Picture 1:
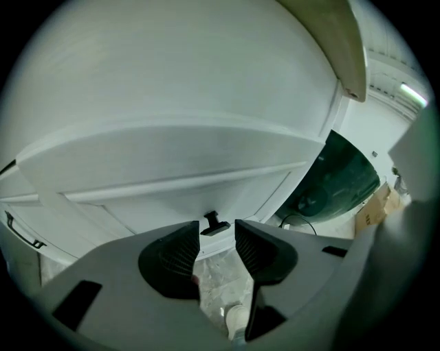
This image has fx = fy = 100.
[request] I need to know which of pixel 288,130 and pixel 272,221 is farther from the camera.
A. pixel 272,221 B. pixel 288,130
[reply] A
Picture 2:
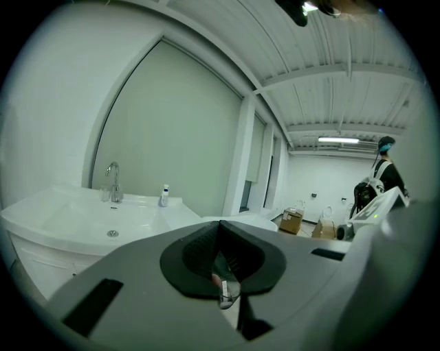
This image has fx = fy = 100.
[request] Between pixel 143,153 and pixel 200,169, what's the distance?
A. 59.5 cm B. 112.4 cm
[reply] A
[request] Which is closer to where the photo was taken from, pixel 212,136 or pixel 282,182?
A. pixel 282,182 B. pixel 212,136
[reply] B
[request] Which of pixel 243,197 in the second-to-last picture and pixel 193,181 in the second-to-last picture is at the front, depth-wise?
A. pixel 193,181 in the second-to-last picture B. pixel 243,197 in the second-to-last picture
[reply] A
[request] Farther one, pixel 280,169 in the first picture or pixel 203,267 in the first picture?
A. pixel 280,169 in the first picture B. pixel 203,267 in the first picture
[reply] B
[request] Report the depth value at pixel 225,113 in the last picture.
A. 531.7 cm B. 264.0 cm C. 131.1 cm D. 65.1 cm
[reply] C
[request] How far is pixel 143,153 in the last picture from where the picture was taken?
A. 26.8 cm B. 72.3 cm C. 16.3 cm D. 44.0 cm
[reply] B
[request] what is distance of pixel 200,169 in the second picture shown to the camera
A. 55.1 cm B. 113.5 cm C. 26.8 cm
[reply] B
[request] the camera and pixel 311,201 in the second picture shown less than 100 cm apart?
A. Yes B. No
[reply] B
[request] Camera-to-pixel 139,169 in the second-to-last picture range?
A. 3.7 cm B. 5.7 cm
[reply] B
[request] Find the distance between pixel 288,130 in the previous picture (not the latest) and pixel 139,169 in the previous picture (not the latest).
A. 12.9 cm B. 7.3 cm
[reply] A
